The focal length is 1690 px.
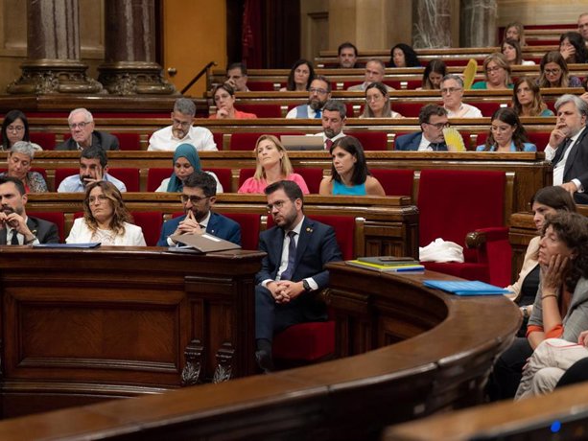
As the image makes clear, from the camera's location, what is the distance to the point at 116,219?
791 centimetres

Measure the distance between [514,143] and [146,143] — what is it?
130 inches

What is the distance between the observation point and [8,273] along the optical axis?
7017 mm

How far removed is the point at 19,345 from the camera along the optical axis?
7.00m

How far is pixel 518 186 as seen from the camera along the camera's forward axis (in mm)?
8799

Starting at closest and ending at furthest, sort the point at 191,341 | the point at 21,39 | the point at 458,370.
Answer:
the point at 458,370, the point at 191,341, the point at 21,39

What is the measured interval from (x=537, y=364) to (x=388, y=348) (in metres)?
1.82

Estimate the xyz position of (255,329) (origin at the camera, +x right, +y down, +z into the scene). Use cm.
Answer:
(-16, 45, 705)

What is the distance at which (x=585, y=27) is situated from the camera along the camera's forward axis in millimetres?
17886

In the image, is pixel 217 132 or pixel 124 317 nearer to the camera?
pixel 124 317

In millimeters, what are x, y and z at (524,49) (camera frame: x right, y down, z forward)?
(2461, -1830, 18085)

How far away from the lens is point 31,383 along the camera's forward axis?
6.94m

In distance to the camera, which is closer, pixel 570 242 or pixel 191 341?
pixel 570 242

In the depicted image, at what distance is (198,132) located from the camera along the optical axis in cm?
1122

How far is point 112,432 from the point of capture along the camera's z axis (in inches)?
104

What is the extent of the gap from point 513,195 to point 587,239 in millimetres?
3269

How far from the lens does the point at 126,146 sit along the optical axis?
39.7ft

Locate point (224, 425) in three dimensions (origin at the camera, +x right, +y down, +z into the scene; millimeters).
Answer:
(-115, 342, 2819)

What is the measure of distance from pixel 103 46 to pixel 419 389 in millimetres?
13204

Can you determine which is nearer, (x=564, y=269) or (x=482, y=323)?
(x=482, y=323)

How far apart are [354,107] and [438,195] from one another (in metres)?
4.84

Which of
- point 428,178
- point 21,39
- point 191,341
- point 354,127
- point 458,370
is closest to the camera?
point 458,370

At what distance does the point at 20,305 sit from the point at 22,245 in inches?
10.4
